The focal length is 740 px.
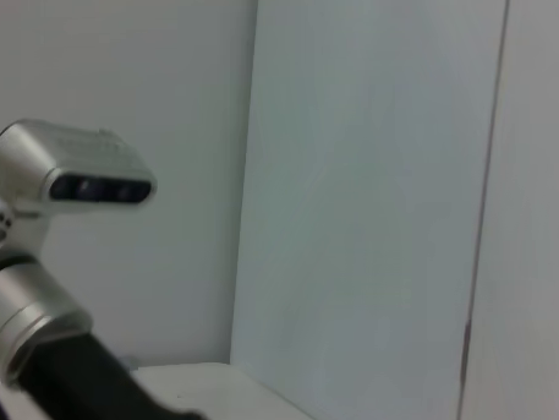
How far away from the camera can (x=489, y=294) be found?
54.9 cm

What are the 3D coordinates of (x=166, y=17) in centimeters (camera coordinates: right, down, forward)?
(-11.8, -20.1, 77.8)

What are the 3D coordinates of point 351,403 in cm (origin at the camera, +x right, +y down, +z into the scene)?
(6.6, 17.7, 67.8)

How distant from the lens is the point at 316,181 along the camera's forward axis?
2.404ft

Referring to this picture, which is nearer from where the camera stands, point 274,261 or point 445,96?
point 445,96

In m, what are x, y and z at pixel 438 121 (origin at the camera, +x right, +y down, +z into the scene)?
(0.127, -0.071, 0.600)

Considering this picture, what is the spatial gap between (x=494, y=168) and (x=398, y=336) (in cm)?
17.0

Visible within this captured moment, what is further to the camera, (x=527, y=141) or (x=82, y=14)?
(x=82, y=14)

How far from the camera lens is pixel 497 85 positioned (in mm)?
553

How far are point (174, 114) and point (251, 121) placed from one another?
9.0cm

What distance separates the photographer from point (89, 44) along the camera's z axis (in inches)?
29.07

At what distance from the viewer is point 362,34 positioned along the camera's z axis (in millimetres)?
682

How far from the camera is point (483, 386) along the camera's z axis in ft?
1.809

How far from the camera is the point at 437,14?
607 millimetres

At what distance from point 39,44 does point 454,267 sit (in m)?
0.439

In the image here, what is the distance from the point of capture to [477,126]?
567 mm

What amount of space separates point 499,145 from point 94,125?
15.95 inches

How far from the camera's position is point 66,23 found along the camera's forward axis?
2.373 feet

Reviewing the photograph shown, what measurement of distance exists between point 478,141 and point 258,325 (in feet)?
1.138

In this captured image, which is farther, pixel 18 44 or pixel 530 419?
pixel 18 44

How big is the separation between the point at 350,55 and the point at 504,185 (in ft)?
0.722
